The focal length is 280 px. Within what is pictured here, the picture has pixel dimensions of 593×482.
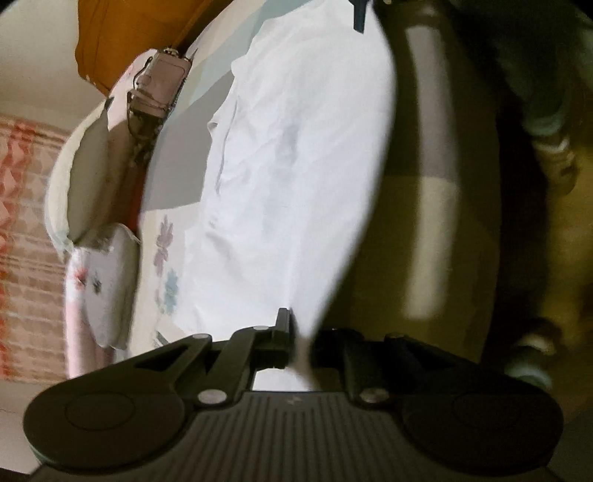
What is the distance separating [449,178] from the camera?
0.12m

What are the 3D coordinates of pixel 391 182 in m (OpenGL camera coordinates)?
(0.055, 0.038, -0.145)

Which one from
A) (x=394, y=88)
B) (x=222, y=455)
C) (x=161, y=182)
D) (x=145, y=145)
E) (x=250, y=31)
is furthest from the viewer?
(x=145, y=145)

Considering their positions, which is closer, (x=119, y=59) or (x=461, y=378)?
(x=461, y=378)

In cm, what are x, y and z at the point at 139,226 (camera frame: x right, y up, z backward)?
(-39.2, 6.1, -62.5)

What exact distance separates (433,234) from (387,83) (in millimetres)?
99

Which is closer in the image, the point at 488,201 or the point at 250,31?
the point at 488,201

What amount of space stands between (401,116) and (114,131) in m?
0.88

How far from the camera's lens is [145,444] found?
41 millimetres

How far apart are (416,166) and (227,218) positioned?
164 millimetres

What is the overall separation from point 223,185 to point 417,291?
0.659 feet

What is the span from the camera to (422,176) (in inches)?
5.32

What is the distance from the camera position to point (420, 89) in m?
0.14

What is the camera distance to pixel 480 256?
0.11 metres

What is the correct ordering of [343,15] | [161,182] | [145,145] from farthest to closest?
1. [145,145]
2. [161,182]
3. [343,15]

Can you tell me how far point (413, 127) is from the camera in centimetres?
13.9

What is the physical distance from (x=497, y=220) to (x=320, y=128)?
0.414ft

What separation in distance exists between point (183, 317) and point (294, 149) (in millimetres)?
218

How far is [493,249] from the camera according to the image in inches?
4.27

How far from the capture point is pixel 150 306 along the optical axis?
0.46 m

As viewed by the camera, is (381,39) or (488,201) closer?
(488,201)

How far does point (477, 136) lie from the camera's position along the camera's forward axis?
116 mm

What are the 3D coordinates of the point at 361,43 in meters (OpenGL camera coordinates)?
(0.051, 0.157, -0.162)
